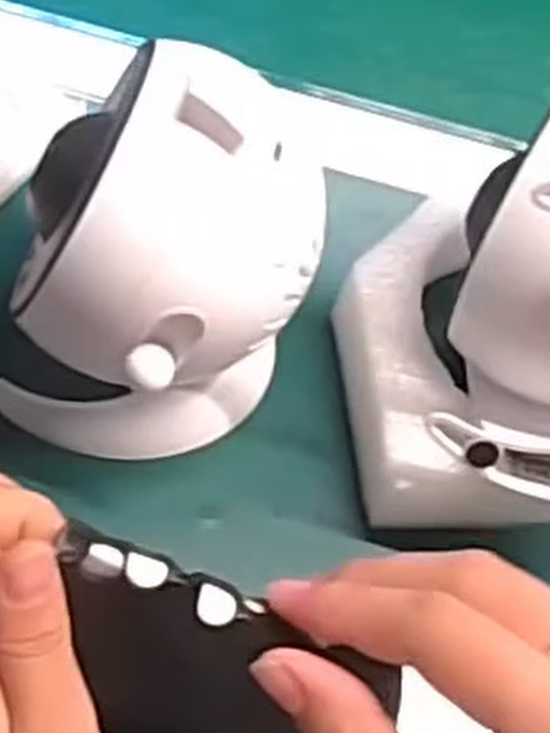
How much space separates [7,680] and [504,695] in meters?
0.109

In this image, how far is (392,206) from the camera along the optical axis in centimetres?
46.7

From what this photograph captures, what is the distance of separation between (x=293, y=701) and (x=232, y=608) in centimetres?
2.5

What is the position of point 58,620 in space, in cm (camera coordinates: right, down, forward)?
(-5.0, 5.8, 25.4)

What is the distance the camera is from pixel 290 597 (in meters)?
0.269

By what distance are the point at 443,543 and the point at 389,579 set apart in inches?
6.24

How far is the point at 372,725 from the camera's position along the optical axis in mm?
254

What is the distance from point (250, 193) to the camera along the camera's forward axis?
0.333 m

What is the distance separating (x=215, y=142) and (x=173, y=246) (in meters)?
0.034

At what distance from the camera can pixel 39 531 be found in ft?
0.849

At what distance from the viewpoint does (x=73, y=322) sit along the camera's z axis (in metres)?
0.334

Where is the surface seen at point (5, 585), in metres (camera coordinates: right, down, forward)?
(-0.060, 0.048, 0.241)

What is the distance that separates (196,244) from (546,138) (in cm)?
12.5

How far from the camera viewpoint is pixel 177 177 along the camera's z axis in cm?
32.5

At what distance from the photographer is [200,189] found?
328 millimetres

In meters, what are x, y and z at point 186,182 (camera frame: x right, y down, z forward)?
(-0.027, -0.056, 0.326)

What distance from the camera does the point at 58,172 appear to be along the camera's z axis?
36.2 centimetres
